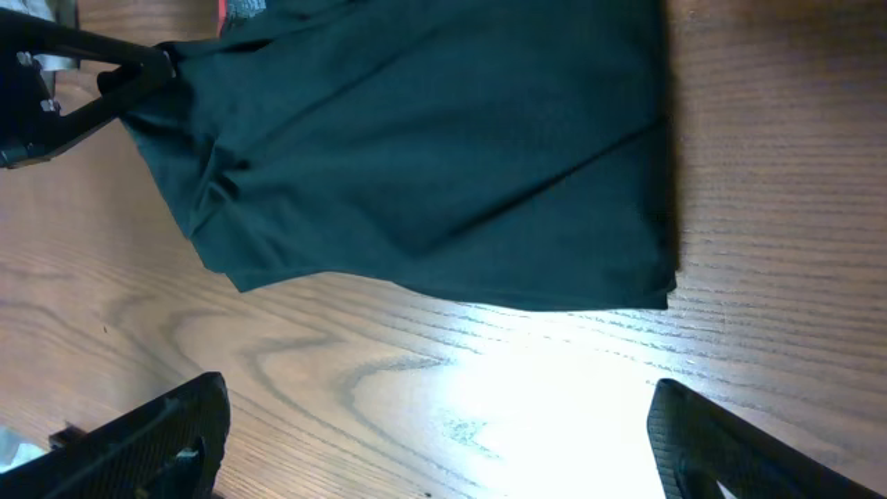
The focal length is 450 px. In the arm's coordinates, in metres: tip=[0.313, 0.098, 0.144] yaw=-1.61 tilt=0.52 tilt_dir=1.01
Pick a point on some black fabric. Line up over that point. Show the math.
Black fabric: pixel (413, 143)
Where the gripper would land: (572, 272)
Offset right in the picture ≈ -0.087 m
Offset up in the picture ≈ 0.064 m
Picture right, in the arm's axes = (cos(yaw), sin(yaw)) = (cos(-1.61), sin(-1.61)) = (-0.039, -0.999)
Picture up, in the arm's axes = (-sin(yaw), cos(yaw)) = (0.999, -0.039)
Move = offset right × picture right + offset up × picture up = -0.087 × (-0.039, -0.999) + 0.064 × (0.999, -0.039) = (0.067, 0.084) m
Goal = tip + move = (0.313, 0.098) + (0.067, 0.084) = (0.380, 0.182) m
Distance to move = √(0.067² + 0.084²) = 0.107 m
Lined up before moving (within 0.02 m)? 0.107 ≥ 0.02, so no
